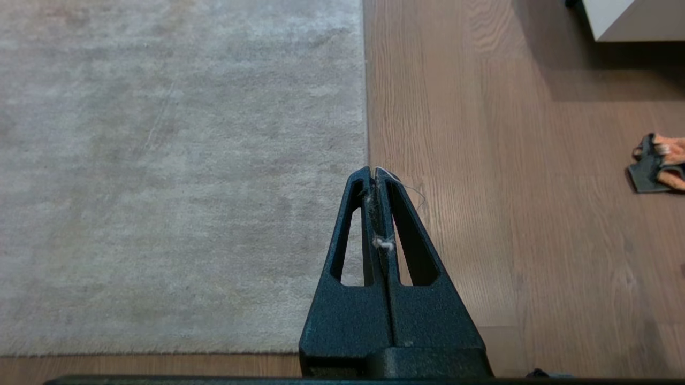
Q: When you look at this picture and think about how far things are from the camera, which would you say is nearer, point (552,16) or point (497,163)? Use a full sentence.
A: In the depth comparison of point (552,16) and point (497,163), the closer one is point (497,163).
Q: Point (467,21) — depth (inches)? Tell me briefly.
A: The depth at point (467,21) is 33.9 inches.
Q: Let me know the depth of point (322,235). Measure in inches. Tell me briefly.
A: The image puts point (322,235) at a depth of 27.1 inches.
